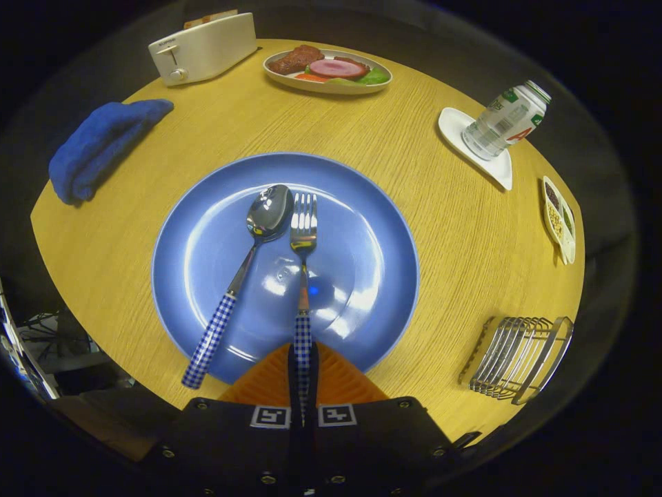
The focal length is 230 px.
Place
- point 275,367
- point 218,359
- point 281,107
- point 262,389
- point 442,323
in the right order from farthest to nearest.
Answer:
point 281,107
point 442,323
point 218,359
point 275,367
point 262,389

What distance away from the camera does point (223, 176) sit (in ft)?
0.532

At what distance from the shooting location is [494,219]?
22.6cm

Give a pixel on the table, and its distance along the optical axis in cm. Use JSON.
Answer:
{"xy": [134, 228], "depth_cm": 16.7}

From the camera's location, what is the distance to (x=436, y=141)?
0.242 meters

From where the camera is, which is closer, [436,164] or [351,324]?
[351,324]

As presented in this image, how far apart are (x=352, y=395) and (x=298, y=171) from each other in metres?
0.185

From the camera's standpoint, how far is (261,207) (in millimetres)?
166

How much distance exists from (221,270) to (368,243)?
4.79 inches

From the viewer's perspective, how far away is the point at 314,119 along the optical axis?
0.224 meters

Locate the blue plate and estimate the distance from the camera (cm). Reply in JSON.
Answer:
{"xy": [383, 277], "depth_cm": 17.7}

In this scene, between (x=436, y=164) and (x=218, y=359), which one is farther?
(x=436, y=164)

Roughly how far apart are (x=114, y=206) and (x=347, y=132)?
29.0 cm

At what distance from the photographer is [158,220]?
173 mm

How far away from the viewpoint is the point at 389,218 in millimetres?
177

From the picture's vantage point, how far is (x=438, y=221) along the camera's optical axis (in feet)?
0.690

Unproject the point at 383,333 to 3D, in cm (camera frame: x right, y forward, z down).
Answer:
(4.1, 15.6, 7.2)

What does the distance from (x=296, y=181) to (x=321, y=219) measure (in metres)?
0.044

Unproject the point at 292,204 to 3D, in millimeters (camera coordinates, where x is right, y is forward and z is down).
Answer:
(-31, 180, -41)
